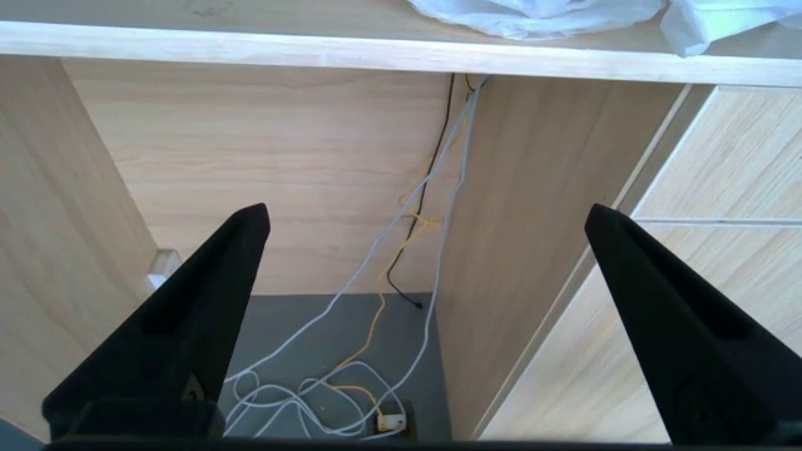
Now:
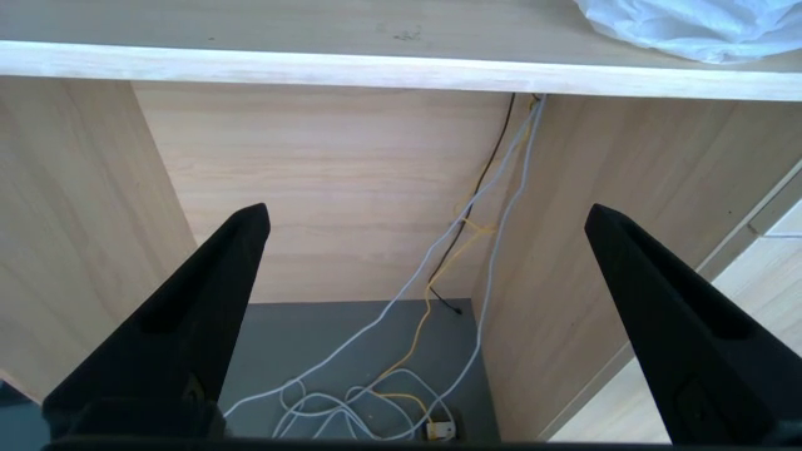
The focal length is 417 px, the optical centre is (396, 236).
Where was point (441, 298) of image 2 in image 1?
[400, 292]
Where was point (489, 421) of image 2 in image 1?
[442, 415]
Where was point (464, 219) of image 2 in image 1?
[412, 213]
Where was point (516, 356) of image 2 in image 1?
[462, 349]
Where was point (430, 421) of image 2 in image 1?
[380, 413]
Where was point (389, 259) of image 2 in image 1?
[345, 252]
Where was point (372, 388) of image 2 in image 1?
[326, 380]
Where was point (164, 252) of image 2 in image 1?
[109, 240]
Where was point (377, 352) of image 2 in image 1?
[334, 345]
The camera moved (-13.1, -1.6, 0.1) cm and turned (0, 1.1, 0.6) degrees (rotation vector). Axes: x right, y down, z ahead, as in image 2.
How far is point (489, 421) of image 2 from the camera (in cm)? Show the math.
In image 1: (442, 415)
Lens distortion: small
Corrected for the turn = (442, 415) rotated by (0, -1.1, -0.6) degrees = (436, 414)
Parallax in x = 436 − 489 = -53 px
Pixels from centre = 436 − 396 = 40 px
Depth = (focal length × move right − pixels from centre × move ahead) ÷ parallax = (417 × (-13.1) − 40 × 0.1) ÷ (-53) = (-5462.7 − 4) ÷ (-53) = -5466.7 ÷ (-53) = 103.1 cm
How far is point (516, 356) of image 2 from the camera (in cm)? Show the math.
In image 1: (462, 349)
Lens distortion: small
Corrected for the turn = (462, 349) rotated by (0, -1.1, -0.6) degrees = (455, 348)
Parallax in x = 455 − 516 = -61 px
Pixels from centre = 455 − 396 = 59 px
Depth = (focal length × move right − pixels from centre × move ahead) ÷ parallax = (417 × (-13.1) − 59 × 0.1) ÷ (-61) = (-5462.7 − 5.9) ÷ (-61) = -5468.6 ÷ (-61) = 89.6 cm
